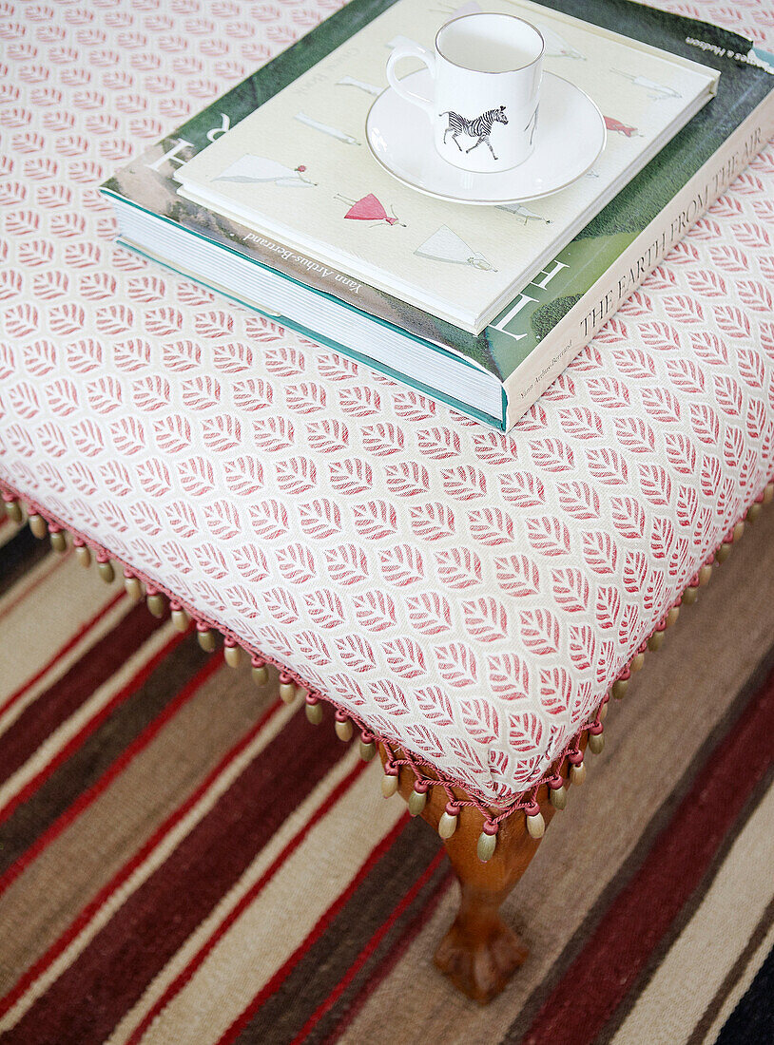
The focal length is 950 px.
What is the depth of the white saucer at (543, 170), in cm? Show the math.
Edge pixels: (372, 152), (606, 128)
Physical size ≈ 13.4 cm
Size in the image = √((606 − 372)² + (152 − 128)²) = 235 px
Depth = focal length × physical size / size in the image = 950 × 13.4 / 235 = 54.2 cm
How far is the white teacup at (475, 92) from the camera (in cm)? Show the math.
Edge pixels: (475, 13), (475, 172)
Physical size ≈ 8.8 cm
Size in the image = 172 − 13 = 159 px
Depth = focal length × physical size / size in the image = 950 × 8.8 / 159 = 52.6 cm
